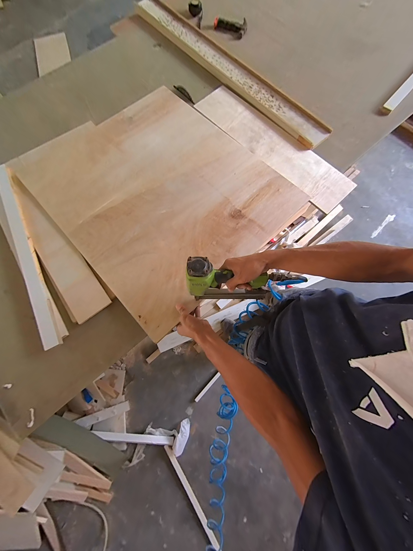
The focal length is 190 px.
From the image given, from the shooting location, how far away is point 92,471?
3.461 ft

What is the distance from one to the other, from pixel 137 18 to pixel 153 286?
1.348 metres

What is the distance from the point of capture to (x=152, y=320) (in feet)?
1.817

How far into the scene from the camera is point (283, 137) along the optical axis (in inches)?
28.92

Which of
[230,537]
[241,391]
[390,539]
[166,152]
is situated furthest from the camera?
[230,537]

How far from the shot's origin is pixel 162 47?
86.3cm

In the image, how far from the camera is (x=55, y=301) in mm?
571

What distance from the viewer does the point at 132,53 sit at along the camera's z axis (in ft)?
2.792

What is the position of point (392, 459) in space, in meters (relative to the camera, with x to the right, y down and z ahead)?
(0.159, 0.158, 0.162)

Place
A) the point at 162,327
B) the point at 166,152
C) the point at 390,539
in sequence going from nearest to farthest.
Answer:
the point at 390,539 → the point at 162,327 → the point at 166,152

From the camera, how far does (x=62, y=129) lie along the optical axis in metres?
0.761

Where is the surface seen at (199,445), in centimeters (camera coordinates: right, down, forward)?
(-4.1, 101.6, 112.7)

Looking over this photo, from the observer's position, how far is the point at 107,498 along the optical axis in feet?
3.463

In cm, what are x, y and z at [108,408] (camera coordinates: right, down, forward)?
(-59.2, 79.8, 113.5)

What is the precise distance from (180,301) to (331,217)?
4.703ft

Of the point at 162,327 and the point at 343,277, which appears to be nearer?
the point at 343,277

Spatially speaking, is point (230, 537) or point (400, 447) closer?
point (400, 447)

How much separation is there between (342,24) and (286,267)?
49.92 inches

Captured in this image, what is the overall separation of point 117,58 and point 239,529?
7.915ft

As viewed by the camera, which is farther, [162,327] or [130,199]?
[130,199]

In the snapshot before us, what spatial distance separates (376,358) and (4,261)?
967 millimetres

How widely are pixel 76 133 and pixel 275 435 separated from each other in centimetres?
110.0

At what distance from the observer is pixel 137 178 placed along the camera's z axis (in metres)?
0.680
